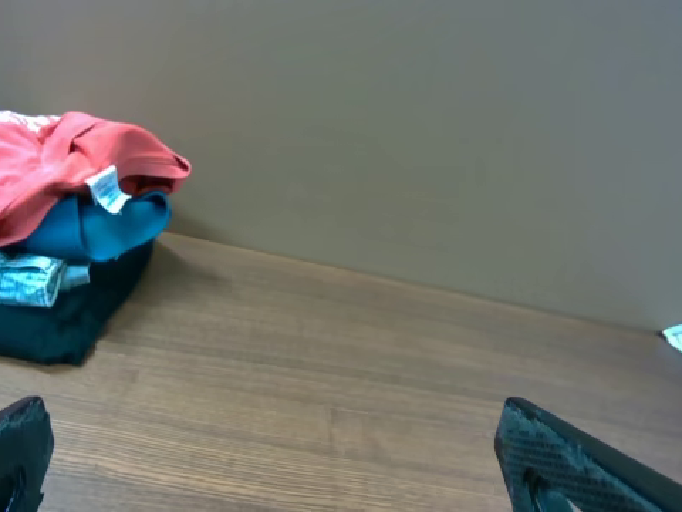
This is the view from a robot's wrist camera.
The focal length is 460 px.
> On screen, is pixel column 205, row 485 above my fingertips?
No.
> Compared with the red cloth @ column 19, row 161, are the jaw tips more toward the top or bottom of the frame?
Bottom.
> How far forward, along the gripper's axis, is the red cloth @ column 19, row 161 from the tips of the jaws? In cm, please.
31.8 centimetres.
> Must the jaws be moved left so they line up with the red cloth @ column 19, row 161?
Yes.
